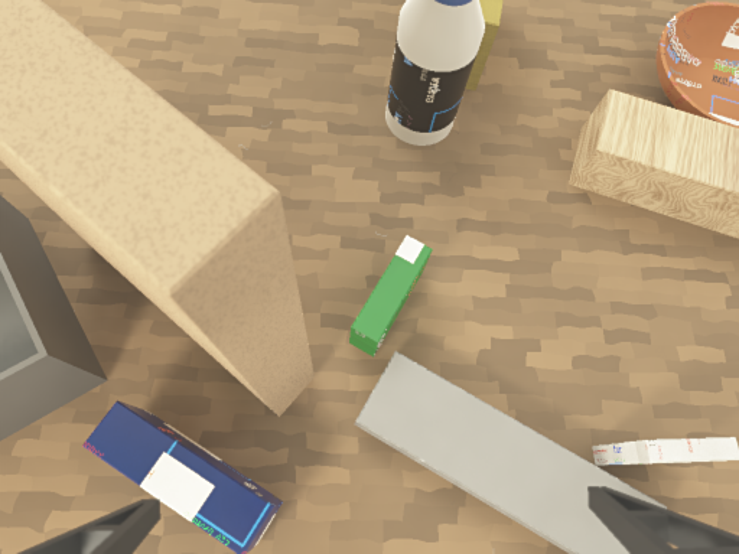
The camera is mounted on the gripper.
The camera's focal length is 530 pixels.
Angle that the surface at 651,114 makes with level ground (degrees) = 0°
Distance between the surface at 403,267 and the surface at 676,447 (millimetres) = 161 mm
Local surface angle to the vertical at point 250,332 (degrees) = 0°
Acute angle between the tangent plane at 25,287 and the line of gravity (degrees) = 0°
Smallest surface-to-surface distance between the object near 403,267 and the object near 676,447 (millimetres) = 135 mm
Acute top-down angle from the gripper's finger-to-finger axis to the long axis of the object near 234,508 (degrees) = 33°
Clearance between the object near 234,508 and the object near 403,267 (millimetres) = 93 mm
